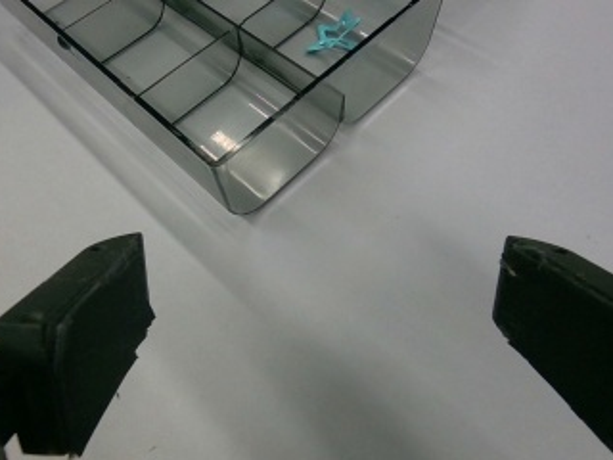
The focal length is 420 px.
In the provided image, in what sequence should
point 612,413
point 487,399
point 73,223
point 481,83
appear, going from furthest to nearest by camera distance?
1. point 481,83
2. point 73,223
3. point 487,399
4. point 612,413

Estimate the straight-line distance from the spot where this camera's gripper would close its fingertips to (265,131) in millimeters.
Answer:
44

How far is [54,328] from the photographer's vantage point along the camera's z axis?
2.30 inches

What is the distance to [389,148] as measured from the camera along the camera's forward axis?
180mm

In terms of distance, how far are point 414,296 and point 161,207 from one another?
10.6cm

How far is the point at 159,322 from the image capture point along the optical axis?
0.488 ft

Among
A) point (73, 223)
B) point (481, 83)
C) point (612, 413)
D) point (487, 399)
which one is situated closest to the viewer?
point (612, 413)

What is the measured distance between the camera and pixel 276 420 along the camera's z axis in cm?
13.4

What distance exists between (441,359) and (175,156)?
12.1cm

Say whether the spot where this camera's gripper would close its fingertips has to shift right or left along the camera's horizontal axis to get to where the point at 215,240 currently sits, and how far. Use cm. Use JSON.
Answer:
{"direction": "left", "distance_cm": 3.9}

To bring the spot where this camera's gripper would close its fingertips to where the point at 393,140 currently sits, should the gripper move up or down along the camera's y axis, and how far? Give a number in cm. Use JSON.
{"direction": "up", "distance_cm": 4.5}

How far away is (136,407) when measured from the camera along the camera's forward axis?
136mm

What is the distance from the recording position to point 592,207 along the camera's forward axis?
166 mm

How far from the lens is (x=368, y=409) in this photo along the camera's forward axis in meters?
0.136

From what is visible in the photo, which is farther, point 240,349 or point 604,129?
point 604,129

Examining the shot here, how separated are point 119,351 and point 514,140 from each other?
172mm

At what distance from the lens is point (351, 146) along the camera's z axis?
0.181 meters

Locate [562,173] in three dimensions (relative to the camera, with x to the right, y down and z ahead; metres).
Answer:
(0.104, -0.023, 0.173)

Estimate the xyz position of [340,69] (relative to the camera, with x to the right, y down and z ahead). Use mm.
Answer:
(11, -55, 143)

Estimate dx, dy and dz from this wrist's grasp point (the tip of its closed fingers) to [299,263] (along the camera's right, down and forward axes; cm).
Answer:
(-0.6, 0.6, 4.5)

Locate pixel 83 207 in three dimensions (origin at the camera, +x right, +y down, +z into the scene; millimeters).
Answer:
(-94, -9, 171)

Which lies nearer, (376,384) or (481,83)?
(376,384)

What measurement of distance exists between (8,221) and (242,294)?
0.107 metres

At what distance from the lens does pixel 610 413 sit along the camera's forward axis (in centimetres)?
6.8

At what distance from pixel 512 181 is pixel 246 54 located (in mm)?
128

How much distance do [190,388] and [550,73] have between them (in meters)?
0.205

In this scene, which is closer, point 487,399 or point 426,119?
point 487,399
